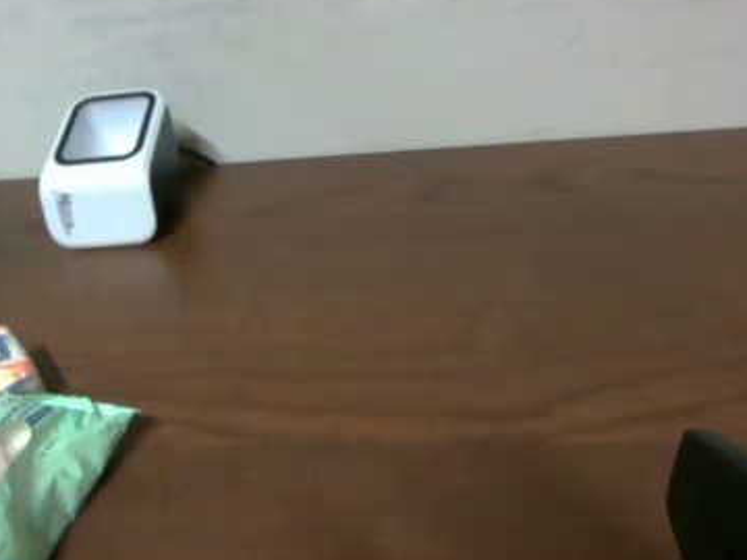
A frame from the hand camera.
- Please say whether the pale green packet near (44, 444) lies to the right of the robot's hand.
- No.
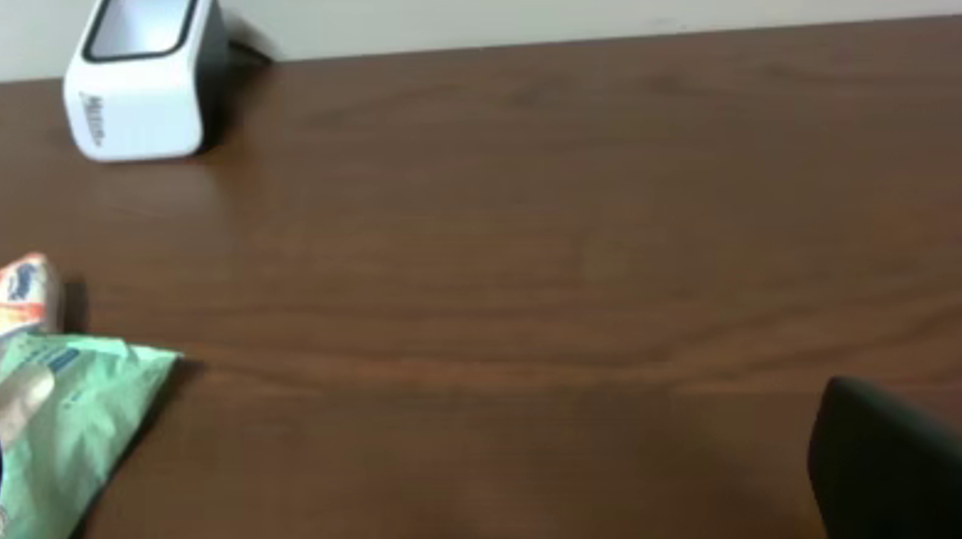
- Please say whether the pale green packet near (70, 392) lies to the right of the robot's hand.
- No.
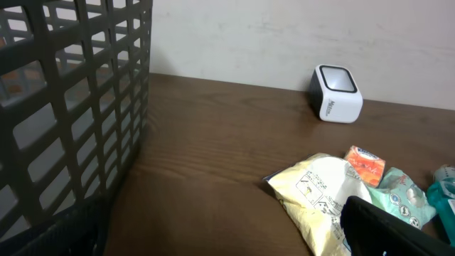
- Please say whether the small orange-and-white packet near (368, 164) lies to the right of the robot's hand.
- Yes.
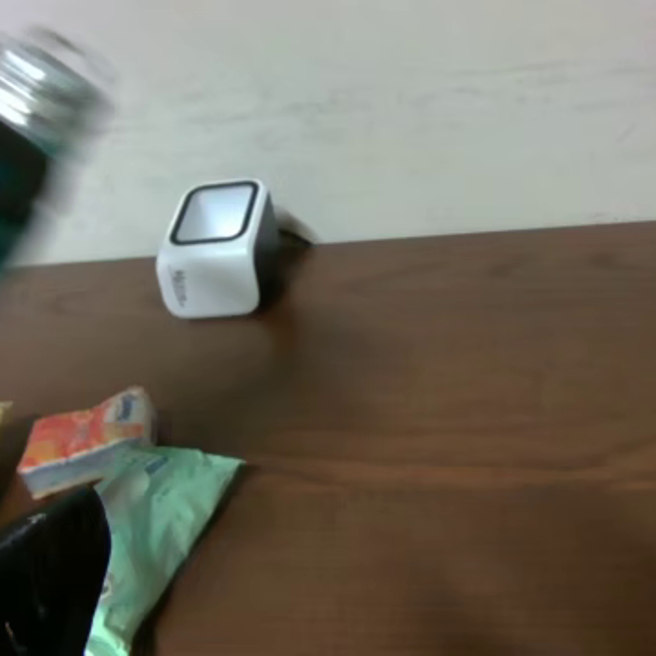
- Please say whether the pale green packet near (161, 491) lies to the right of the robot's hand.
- No.
